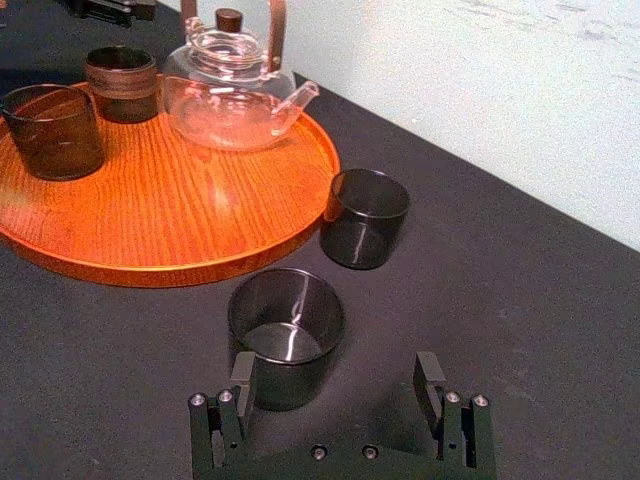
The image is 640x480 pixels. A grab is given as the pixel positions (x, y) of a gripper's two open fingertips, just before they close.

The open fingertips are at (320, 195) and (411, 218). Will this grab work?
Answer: Yes

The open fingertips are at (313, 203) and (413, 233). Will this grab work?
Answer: Yes

